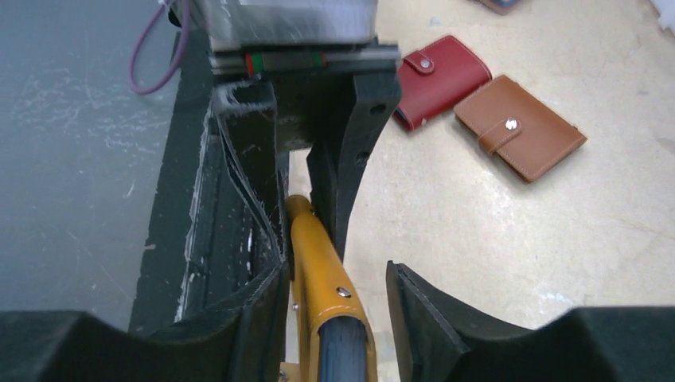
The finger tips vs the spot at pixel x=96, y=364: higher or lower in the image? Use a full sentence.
The finger tips are higher in the image.

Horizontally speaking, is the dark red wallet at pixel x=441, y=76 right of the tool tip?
yes

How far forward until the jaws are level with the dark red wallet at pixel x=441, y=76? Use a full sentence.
The approach-axis offset between the TCP and the dark red wallet at pixel x=441, y=76 is 268 mm.

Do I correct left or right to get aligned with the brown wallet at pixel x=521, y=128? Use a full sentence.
To line up with the brown wallet at pixel x=521, y=128, the gripper must shift right.

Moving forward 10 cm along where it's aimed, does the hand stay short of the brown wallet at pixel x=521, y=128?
yes

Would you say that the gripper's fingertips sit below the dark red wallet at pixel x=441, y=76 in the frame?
Yes.

